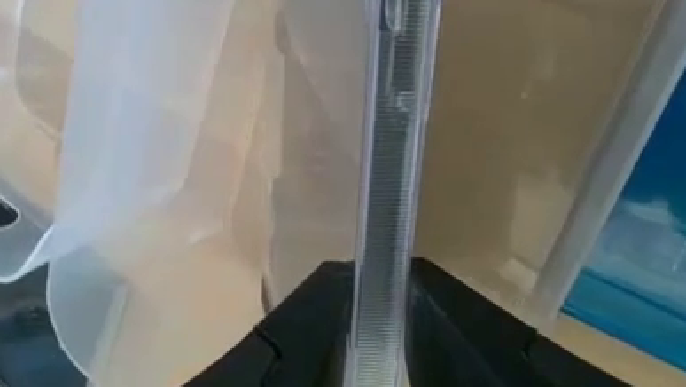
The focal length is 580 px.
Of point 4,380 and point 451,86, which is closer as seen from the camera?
point 451,86

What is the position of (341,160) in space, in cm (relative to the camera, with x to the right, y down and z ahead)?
(-0.1, -1.2, 20.7)

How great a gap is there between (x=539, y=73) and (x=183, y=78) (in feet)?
0.460

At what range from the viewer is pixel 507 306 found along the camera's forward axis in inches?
7.53

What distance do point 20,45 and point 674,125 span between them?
0.929 feet

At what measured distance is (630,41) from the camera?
0.159m

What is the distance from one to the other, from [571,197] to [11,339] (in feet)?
1.069

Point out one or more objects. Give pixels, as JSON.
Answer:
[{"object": "clear jewel case", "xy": [381, 132]}]

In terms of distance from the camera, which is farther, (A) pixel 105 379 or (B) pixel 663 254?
(A) pixel 105 379

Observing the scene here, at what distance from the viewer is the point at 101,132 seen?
0.261 meters

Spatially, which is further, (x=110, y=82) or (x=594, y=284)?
(x=110, y=82)

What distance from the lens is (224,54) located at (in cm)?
22.3

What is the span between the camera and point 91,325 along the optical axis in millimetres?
298

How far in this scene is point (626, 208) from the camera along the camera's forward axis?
16.6 cm

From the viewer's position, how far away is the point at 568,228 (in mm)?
176

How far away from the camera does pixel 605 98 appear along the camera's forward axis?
0.539 feet

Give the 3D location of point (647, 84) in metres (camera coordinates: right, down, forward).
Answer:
(0.081, -0.029, 0.158)
